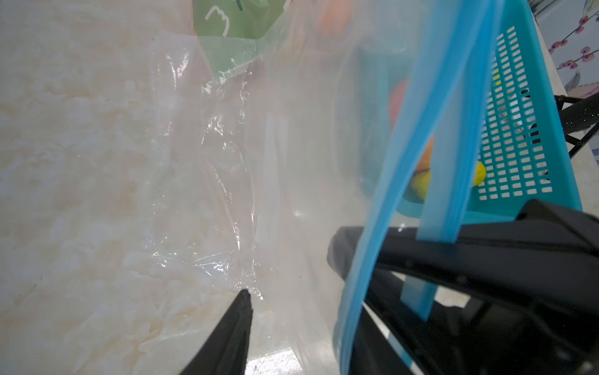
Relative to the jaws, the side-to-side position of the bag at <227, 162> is 3.6 in to the left.
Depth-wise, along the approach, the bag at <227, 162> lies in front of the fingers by 7.7 in.
